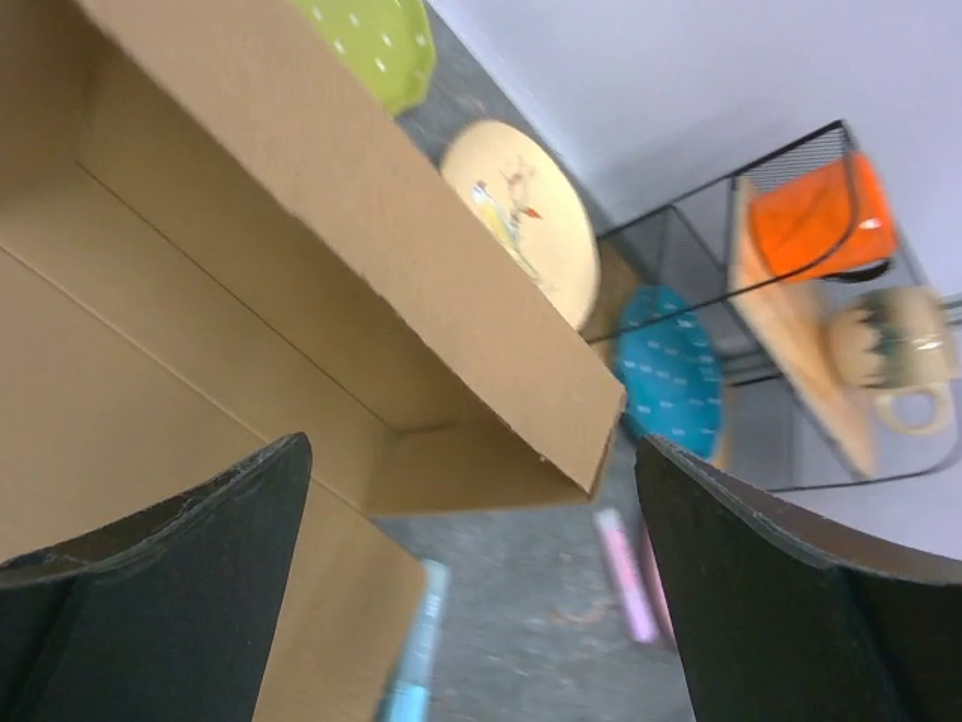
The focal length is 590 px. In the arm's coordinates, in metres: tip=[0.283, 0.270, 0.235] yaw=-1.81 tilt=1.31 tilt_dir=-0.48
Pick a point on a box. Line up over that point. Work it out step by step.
Box: at (238, 263)
Spot straight below the gripper: (191, 514)
Error right in the picture ≈ -0.008 m (measured parallel to the ground, though from here the point appears right of the landing spot)
Error up in the picture ≈ 0.128 m
Picture right, in the arm's axes = (cos(yaw), sin(yaw)) = (cos(-1.81), sin(-1.81)) = (-0.237, -0.972)
Picture up, in the arm's axes = (-sin(yaw), cos(yaw)) = (0.972, -0.237)
Move = error right × picture right + error up × picture up = -0.008 × (-0.237, -0.972) + 0.128 × (0.972, -0.237) = (0.126, -0.023) m
New position = tip + move = (0.283, 0.270) + (0.126, -0.023) = (0.409, 0.247) m
Distance to move = √(0.126² + (-0.023)²) = 0.128 m
Lined up before the move (within 0.02 m)? 0.128 ≥ 0.02, so no
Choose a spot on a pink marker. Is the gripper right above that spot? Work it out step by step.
Pink marker: at (620, 555)
Spot straight below the gripper: (191, 514)
Error right in the picture ≈ 0.363 m
Error up in the picture ≈ -0.013 m
Picture right, in the arm's axes = (cos(yaw), sin(yaw)) = (cos(-1.81), sin(-1.81)) = (-0.237, -0.972)
Picture up, in the arm's axes = (-sin(yaw), cos(yaw)) = (0.972, -0.237)
Move = error right × picture right + error up × picture up = 0.363 × (-0.237, -0.972) + (-0.013) × (0.972, -0.237) = (-0.099, -0.350) m
New position = tip + move = (0.283, 0.270) + (-0.099, -0.350) = (0.184, -0.080) m
Distance to move = √((-0.099)² + (-0.350)²) = 0.364 m
Lined up (within 0.02 m)? 0.364 ≥ 0.02, so no
